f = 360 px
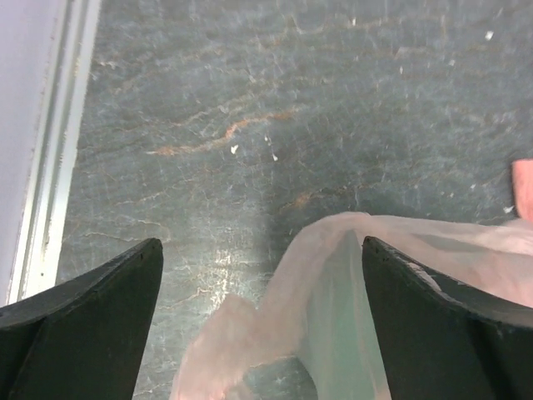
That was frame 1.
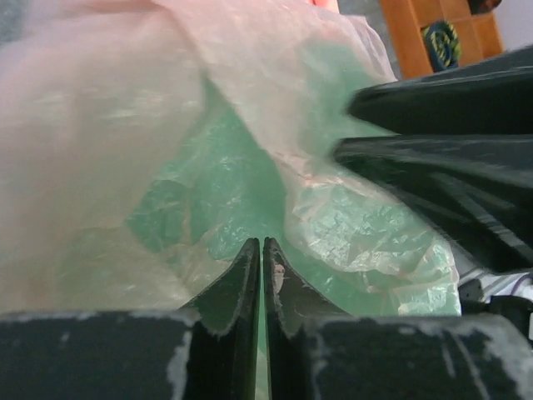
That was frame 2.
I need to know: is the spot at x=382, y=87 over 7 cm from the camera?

Yes.

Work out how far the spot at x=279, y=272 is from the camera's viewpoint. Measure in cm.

10.5

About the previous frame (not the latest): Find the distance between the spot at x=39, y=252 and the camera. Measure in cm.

41.8

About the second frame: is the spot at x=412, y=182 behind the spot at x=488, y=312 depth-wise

No.

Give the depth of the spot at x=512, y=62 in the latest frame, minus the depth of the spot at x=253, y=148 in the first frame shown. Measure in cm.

-29.5

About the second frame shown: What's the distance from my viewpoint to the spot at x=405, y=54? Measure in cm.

58.2

